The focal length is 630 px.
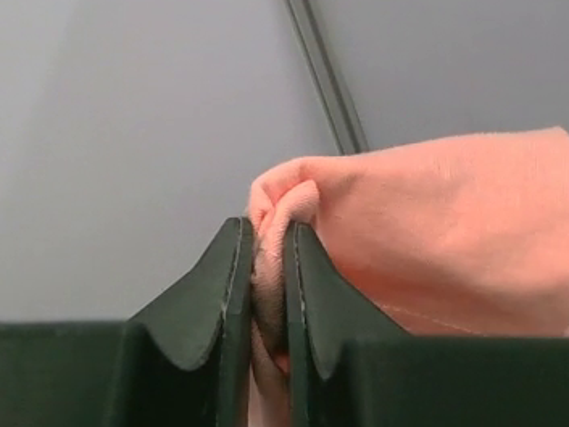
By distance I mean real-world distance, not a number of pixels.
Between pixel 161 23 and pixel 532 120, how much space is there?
400mm

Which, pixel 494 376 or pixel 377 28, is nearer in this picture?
pixel 494 376

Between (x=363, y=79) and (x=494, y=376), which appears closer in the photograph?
(x=494, y=376)

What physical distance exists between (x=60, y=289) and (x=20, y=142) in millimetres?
187

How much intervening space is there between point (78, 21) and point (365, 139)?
0.366 meters

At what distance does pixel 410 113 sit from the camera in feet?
2.227

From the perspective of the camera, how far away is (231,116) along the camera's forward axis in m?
0.757

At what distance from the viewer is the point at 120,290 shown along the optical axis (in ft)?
2.588

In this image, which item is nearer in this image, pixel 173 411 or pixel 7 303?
pixel 173 411

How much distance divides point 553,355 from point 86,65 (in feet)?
2.287

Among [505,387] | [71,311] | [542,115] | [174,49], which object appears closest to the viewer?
[505,387]

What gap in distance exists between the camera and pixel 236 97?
2.460ft

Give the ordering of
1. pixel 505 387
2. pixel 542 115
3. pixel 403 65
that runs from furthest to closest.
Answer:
pixel 403 65
pixel 542 115
pixel 505 387

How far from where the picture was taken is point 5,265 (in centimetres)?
72.2

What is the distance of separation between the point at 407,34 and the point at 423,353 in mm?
629

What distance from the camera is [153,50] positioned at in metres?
0.692

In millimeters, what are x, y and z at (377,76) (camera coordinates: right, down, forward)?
(104, -153, 693)

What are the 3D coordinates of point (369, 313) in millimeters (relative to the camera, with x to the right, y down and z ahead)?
(12, 14, 89)

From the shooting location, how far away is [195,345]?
7.4 centimetres

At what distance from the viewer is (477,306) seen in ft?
0.582

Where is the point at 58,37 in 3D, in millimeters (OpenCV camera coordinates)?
(-238, -186, 649)

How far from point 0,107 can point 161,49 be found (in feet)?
0.598

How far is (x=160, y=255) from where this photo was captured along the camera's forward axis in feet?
2.598
